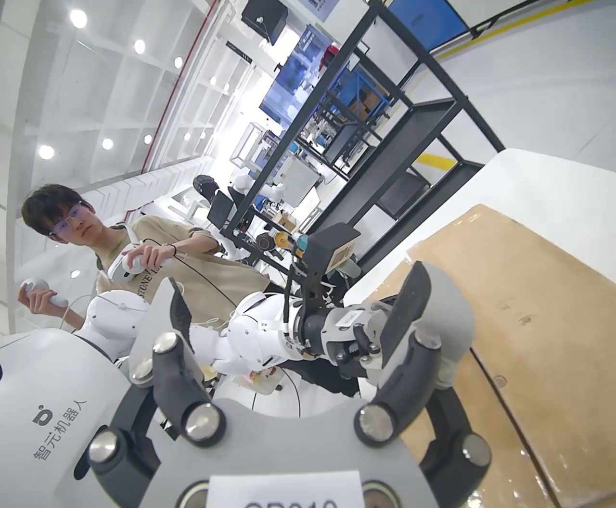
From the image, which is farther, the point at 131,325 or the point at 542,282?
the point at 131,325

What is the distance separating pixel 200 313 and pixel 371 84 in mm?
3550

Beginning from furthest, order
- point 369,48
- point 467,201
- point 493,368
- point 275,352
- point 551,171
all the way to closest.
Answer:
point 369,48 → point 467,201 → point 551,171 → point 275,352 → point 493,368

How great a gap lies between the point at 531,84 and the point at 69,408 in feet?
8.295

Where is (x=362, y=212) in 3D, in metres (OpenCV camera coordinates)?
(0.195, -0.128, 0.747)

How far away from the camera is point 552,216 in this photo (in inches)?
14.48

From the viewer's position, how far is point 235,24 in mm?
3838

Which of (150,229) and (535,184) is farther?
(150,229)

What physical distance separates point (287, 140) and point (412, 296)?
2.216 feet

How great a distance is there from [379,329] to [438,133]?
0.664 meters

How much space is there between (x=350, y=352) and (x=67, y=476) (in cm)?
35.7

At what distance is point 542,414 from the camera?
14.5 cm

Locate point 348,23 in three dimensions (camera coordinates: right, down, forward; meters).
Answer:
(0.615, -3.028, 2.811)

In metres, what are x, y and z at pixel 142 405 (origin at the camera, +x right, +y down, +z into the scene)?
(-0.048, 0.046, 0.068)

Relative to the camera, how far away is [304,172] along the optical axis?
11.013ft

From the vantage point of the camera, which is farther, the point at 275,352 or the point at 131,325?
the point at 131,325

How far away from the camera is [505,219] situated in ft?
0.885

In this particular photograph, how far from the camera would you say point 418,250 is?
34.8 cm

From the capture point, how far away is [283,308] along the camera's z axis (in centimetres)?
28.3

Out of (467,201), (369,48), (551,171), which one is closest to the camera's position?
(551,171)

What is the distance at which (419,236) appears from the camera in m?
0.627

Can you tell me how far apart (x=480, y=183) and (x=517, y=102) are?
1558 millimetres

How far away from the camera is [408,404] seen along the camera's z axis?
0.197ft
